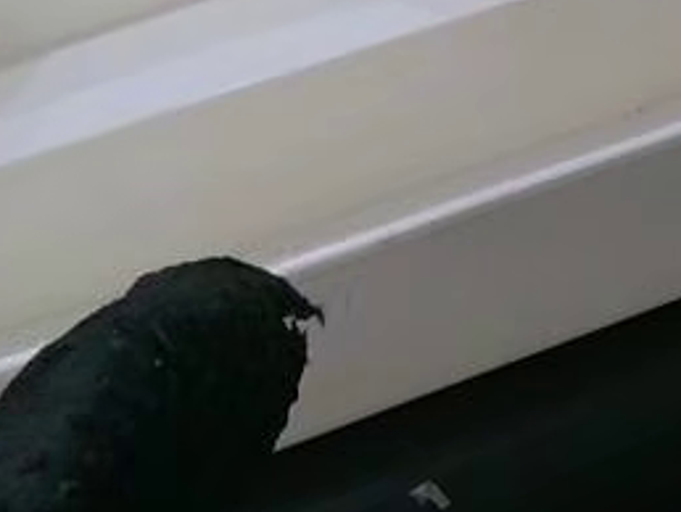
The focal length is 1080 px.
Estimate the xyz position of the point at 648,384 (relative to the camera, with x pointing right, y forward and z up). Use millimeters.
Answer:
(47, 163, -20)

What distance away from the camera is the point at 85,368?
79 mm

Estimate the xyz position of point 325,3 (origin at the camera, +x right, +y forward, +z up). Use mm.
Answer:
(-3, 243, 56)

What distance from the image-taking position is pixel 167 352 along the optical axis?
8.3cm

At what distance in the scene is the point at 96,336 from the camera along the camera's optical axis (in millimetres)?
84

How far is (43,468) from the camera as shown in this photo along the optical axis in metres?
0.07

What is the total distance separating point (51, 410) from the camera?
0.07 meters

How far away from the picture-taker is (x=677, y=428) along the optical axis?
0.16m

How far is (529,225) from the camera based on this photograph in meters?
0.15

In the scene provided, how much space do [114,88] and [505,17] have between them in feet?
0.32

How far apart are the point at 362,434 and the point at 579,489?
0.03 m

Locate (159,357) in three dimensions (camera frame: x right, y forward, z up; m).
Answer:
(-0.013, 0.082, -0.007)

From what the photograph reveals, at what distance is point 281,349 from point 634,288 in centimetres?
8.0

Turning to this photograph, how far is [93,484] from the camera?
70 millimetres

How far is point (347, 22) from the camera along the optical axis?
0.770 ft
